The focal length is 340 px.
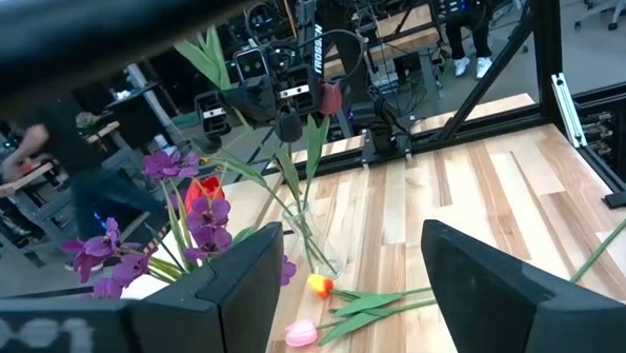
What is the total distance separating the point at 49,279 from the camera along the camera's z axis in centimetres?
291.7

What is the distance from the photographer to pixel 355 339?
0.466 m

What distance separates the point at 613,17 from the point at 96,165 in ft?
16.146

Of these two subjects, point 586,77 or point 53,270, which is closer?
point 586,77

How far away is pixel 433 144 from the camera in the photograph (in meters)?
0.791

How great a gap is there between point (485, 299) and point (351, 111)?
722mm

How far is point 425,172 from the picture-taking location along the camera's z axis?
0.734 m

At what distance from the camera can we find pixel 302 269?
0.628 m

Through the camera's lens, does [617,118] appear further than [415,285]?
Yes

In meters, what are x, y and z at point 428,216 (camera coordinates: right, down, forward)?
(0.212, 0.073, 0.614)

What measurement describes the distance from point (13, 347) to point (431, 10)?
2213 mm

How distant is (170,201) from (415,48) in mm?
1789

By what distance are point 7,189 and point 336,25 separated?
3.202 meters

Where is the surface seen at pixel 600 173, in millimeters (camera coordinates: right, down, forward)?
(474, -5, 540)

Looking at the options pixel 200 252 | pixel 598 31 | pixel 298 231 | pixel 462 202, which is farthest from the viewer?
pixel 598 31

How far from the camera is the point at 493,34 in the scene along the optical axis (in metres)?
2.974

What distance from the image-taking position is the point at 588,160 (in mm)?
572

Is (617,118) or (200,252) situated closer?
(200,252)

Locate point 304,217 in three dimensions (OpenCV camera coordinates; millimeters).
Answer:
(-12, 63, 526)

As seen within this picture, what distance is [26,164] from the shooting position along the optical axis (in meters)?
3.028

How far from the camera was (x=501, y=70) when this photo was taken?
26.49 inches

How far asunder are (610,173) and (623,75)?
2369 millimetres

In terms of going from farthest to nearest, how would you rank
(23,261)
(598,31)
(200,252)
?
(23,261) → (598,31) → (200,252)
